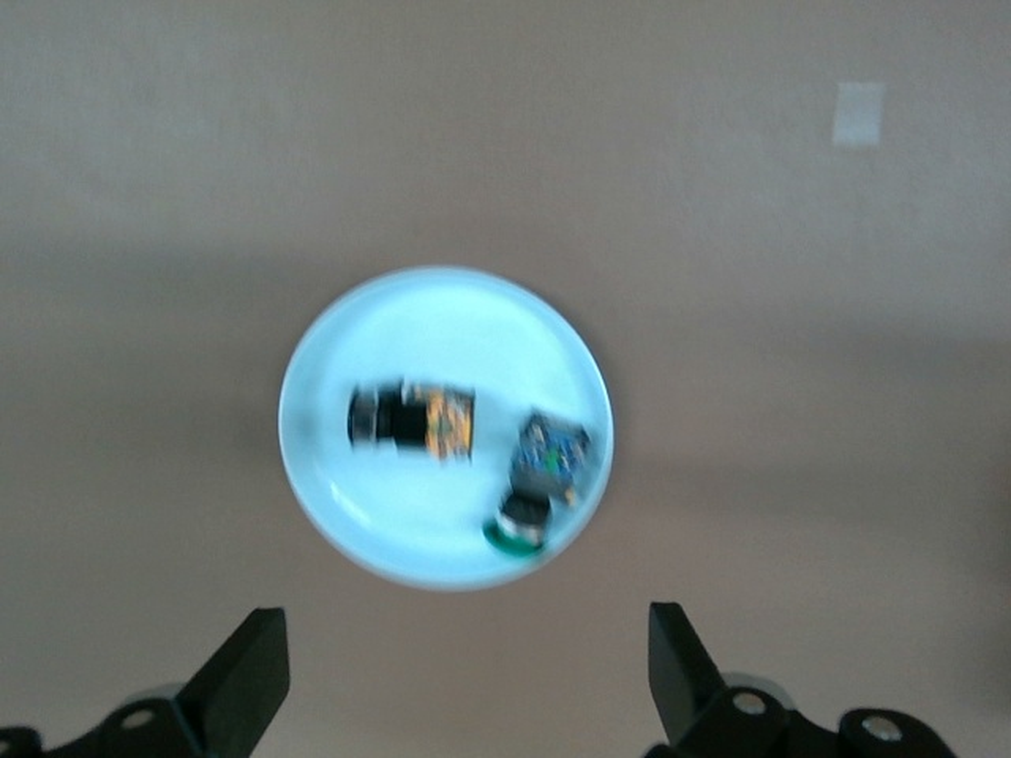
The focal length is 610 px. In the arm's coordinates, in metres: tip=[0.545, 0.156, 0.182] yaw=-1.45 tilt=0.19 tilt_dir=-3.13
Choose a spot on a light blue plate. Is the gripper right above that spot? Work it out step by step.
Light blue plate: pixel (402, 512)
Going straight down, the gripper lands at: (498, 403)
Offset right in the picture ≈ -0.060 m
Offset up in the picture ≈ -0.067 m
Picture right, in the arm's axes = (cos(yaw), sin(yaw)) = (cos(-1.45), sin(-1.45)) = (0.121, -0.993)
Picture up, in the arm's axes = (-sin(yaw), cos(yaw)) = (0.993, 0.121)
Move = offset right * picture right + offset up * picture up = -0.060 * (0.121, -0.993) + (-0.067) * (0.993, 0.121) = (-0.074, 0.051) m
Target = tip + move = (0.545, 0.156) + (-0.074, 0.051) = (0.471, 0.207) m
Distance to move = sqrt((-0.074)^2 + 0.051^2) = 0.090 m
Lined up (within 0.02 m)? 0.090 >= 0.02, so no
